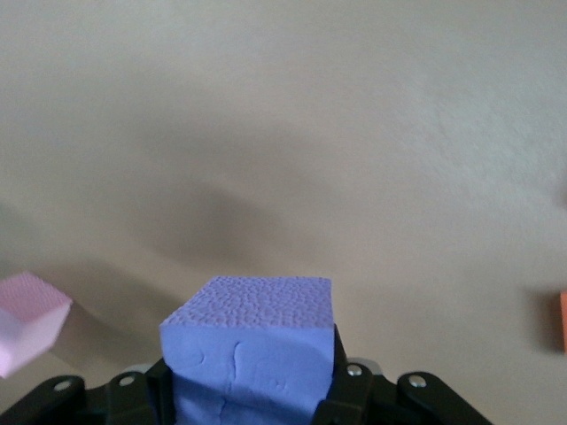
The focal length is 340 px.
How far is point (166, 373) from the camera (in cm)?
11.4
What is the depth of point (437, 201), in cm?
27.8
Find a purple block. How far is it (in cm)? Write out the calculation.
Pixel: (249, 345)
Edge pixels: (163, 351), (333, 351)
Size in pixels = 333 - 163 = 170 px
Physical size ~ 5.7 cm
Depth = focal length * physical size / size in pixels = 340 * 5.7 / 170 = 11.4 cm
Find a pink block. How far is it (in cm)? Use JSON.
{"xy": [34, 309], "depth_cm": 33.2}
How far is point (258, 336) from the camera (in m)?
0.108
